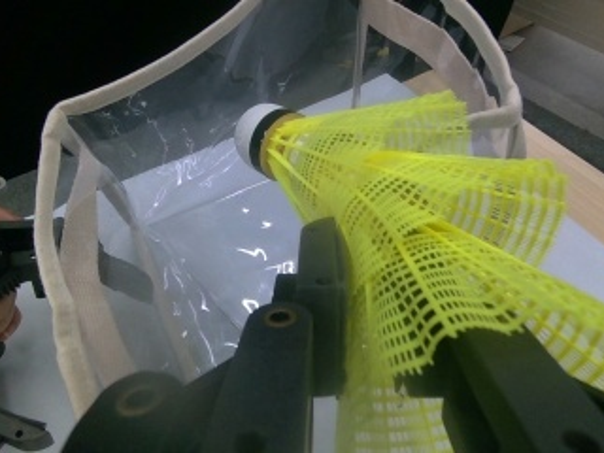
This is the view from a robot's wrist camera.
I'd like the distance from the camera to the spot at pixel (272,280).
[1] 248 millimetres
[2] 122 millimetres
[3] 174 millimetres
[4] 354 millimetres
[4] 354 millimetres
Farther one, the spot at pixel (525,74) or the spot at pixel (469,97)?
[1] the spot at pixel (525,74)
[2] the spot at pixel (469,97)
[1] the spot at pixel (525,74)
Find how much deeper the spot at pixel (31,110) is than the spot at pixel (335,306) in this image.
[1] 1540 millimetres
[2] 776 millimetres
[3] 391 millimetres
[2] 776 millimetres
